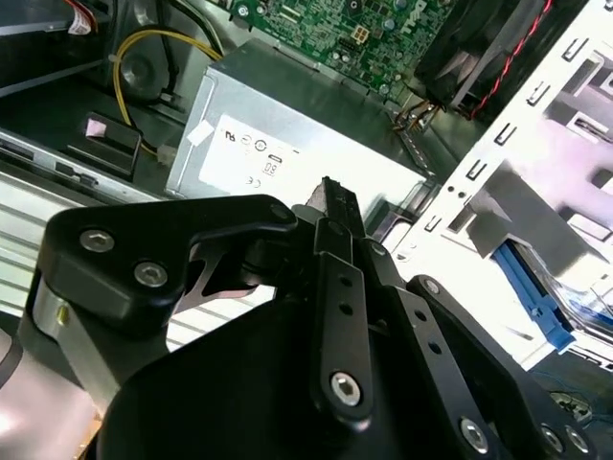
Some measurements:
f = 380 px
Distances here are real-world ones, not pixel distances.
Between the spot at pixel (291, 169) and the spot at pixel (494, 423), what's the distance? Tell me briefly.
~16.0 cm
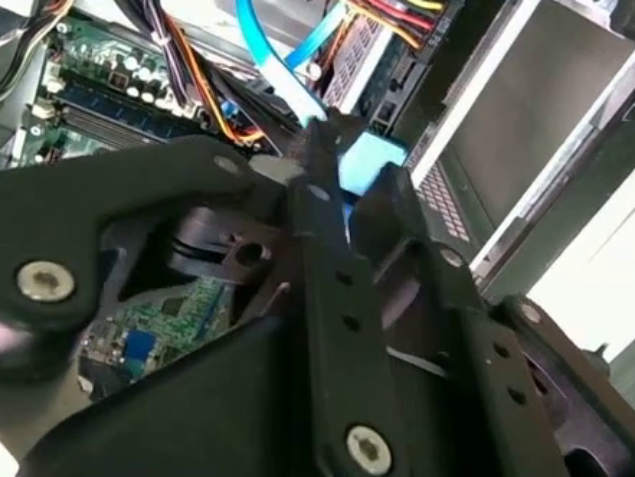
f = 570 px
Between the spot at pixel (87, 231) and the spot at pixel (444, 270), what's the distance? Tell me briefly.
~6.9 cm
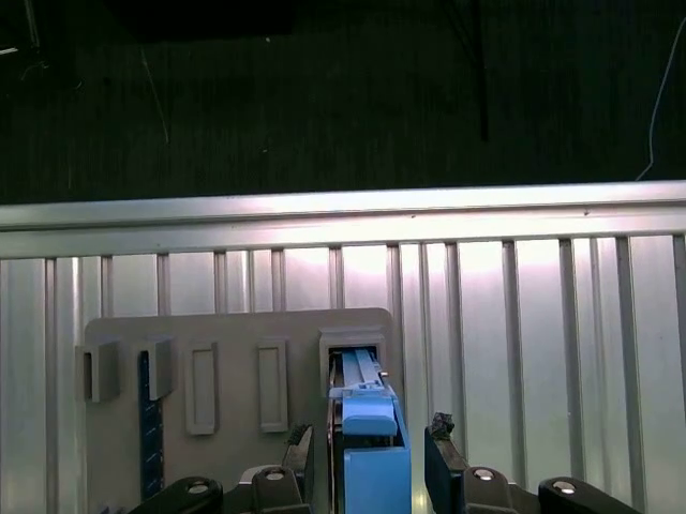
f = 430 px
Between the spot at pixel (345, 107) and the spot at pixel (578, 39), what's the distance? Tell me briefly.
~64.9 cm
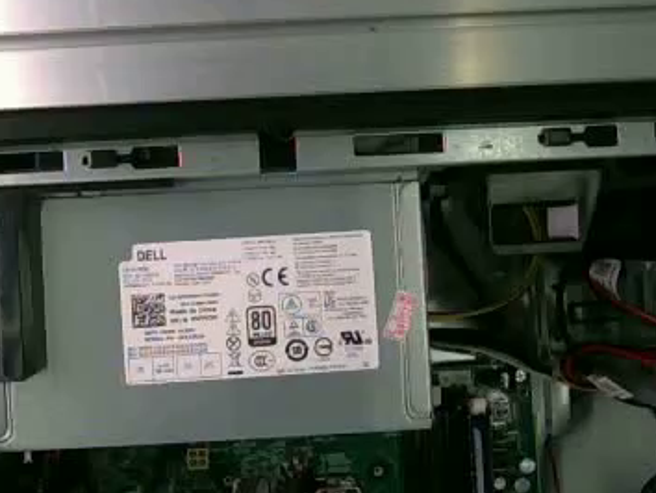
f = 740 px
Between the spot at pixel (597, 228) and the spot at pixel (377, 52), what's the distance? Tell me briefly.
~14.1 cm
